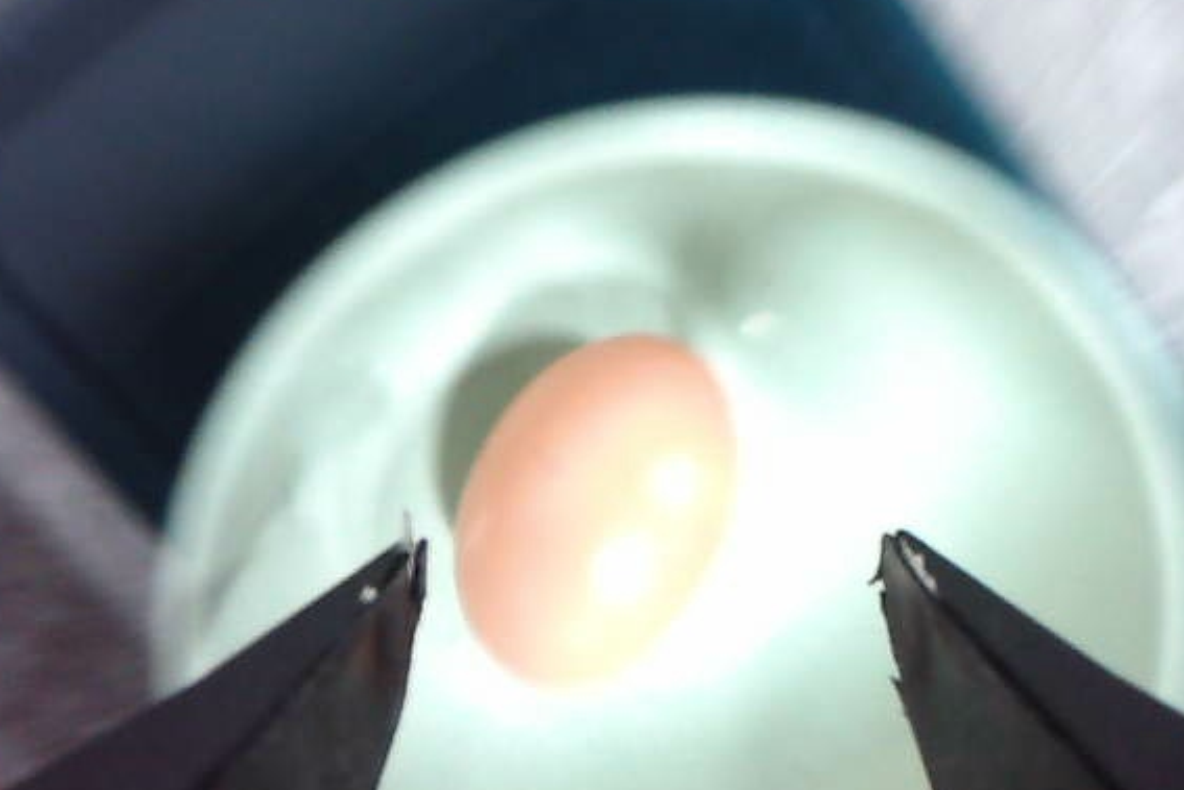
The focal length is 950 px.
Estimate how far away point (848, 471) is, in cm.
17.7
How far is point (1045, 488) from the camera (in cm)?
14.5
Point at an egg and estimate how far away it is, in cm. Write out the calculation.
Pixel: (592, 515)
Edges: (508, 665), (682, 346)
Apparent size = sqrt((682 - 508)^2 + (665 - 346)^2) = 363 px
Real size: about 6.0 cm
Distance = focal length * real size / apparent size = 950 * 6.0 / 363 = 15.7 cm
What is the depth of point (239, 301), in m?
0.171
